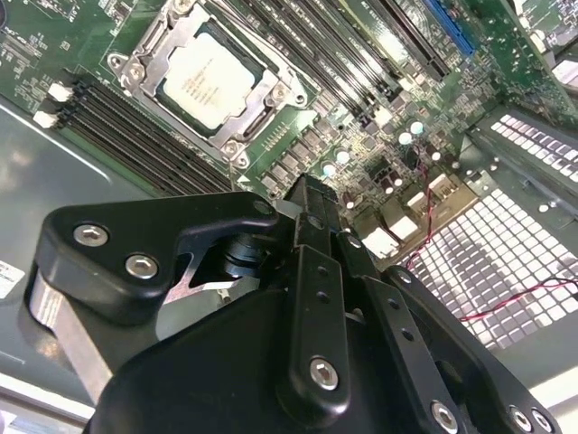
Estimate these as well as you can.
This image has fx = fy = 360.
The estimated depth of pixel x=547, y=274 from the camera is 0.162 m.
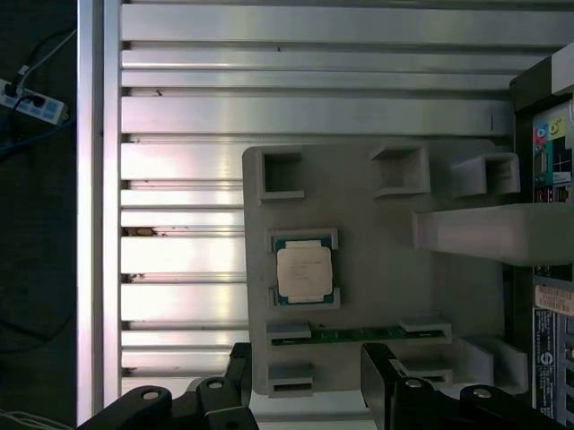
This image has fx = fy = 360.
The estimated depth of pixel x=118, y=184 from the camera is 0.299 m.
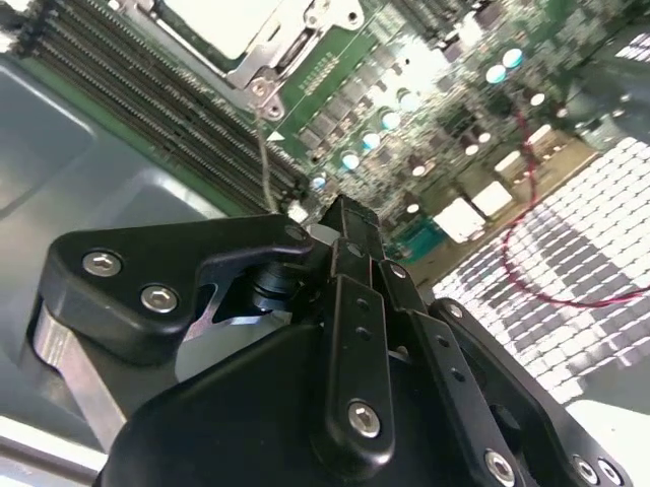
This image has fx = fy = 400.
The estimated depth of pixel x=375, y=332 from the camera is 0.087 m.
